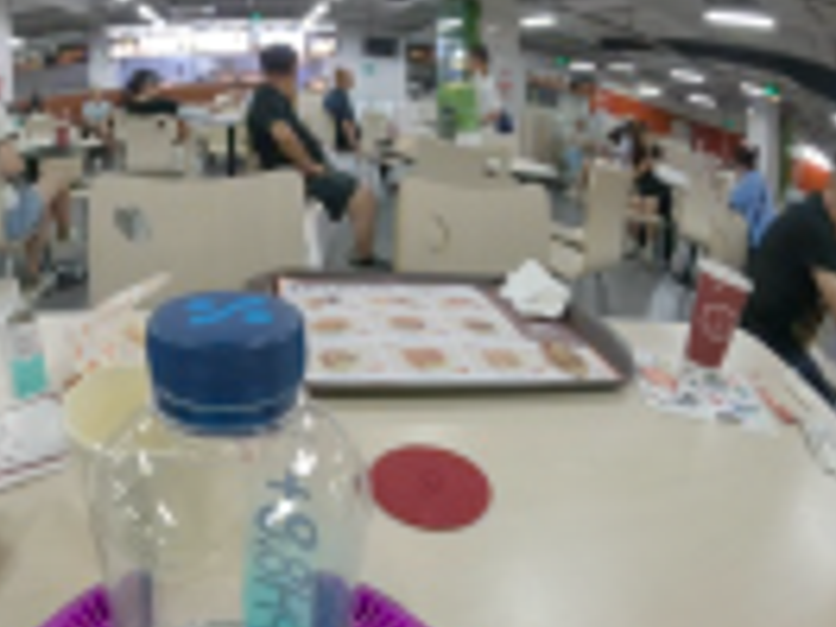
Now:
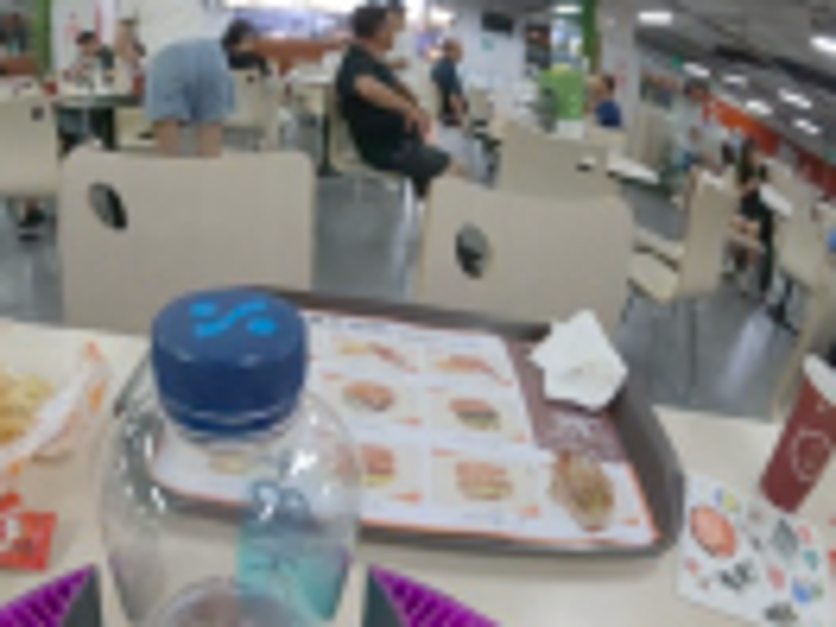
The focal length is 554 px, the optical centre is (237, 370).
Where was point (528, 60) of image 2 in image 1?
[410, 79]
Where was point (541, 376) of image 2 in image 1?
[511, 304]
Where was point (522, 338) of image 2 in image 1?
[488, 285]
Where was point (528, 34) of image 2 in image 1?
[409, 54]
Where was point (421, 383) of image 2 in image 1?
[434, 314]
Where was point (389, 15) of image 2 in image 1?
[292, 52]
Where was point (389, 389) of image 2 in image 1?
[416, 319]
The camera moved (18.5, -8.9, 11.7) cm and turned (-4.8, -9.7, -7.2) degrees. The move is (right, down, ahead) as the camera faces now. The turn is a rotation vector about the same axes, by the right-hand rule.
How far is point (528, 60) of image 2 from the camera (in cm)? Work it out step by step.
In image 1: (410, 79)
Lens distortion: too large to triangulate
Depth by eye ~ 585.6 cm
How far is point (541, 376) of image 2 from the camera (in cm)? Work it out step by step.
In image 1: (511, 304)
Lens distortion: too large to triangulate
Depth by eye ~ 45.0 cm
